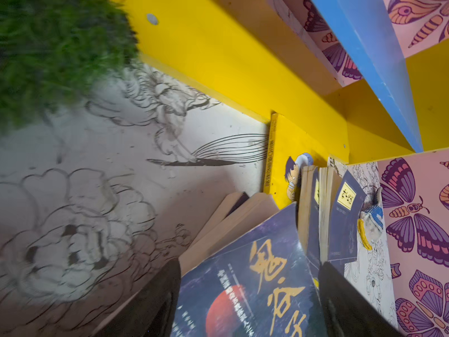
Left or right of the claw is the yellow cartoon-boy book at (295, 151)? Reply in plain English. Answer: From the hand's current position, the yellow cartoon-boy book at (295, 151) is to the right.
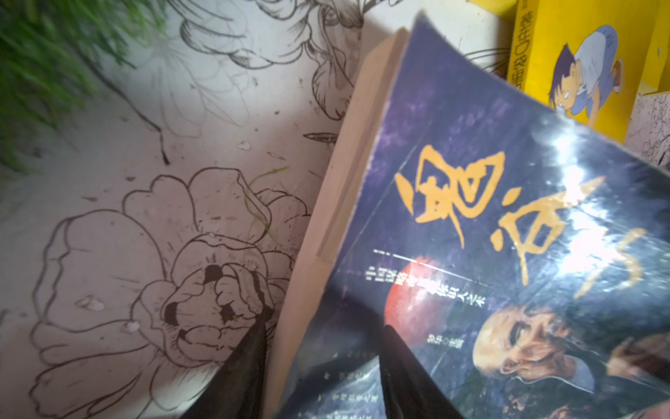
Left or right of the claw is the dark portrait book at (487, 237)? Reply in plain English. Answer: From the hand's current position, the dark portrait book at (487, 237) is to the right.
